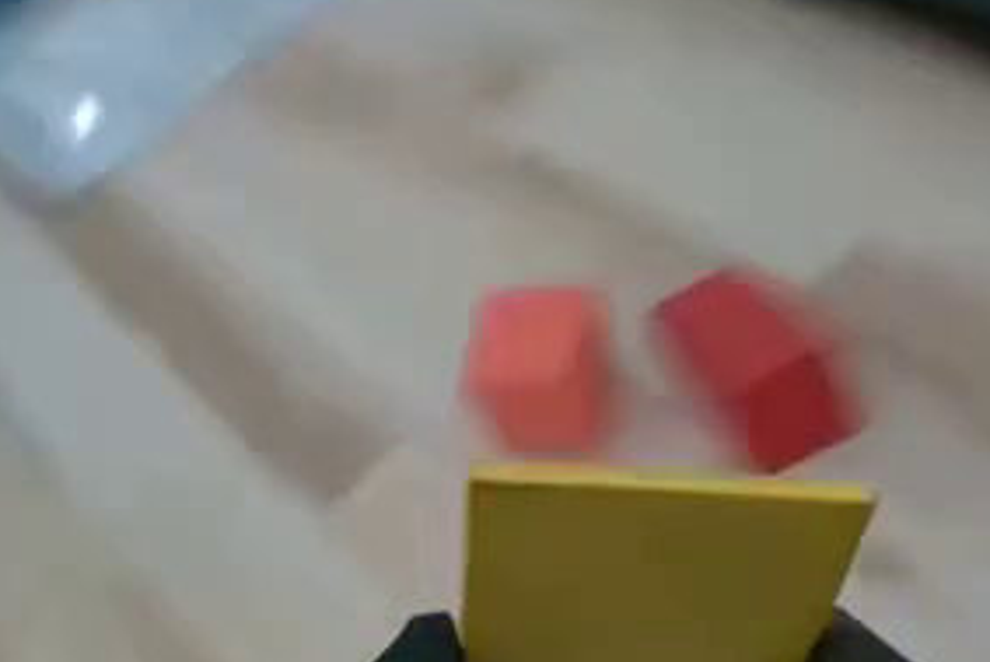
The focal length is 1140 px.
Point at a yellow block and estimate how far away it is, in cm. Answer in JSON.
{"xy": [652, 586], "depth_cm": 8.9}
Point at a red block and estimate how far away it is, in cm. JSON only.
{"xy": [753, 355], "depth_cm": 27.2}
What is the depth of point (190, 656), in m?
0.304
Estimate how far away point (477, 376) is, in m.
0.283
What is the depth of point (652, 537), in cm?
8.5
